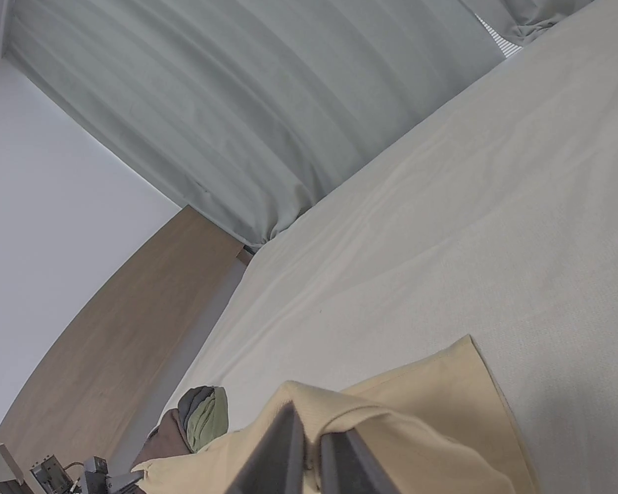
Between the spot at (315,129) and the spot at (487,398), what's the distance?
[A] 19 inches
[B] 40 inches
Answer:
B
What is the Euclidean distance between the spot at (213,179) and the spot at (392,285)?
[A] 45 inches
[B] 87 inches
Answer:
A
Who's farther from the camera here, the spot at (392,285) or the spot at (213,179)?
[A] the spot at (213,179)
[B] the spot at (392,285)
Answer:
A
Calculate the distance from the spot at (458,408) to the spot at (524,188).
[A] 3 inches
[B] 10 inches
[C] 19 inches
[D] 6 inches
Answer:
B
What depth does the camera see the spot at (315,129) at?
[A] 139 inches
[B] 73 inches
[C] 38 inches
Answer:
C
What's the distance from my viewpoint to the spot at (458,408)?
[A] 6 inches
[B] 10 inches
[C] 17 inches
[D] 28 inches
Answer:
A
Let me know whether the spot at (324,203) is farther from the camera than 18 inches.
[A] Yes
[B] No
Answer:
A
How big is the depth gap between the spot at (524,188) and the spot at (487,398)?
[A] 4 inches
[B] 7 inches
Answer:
A
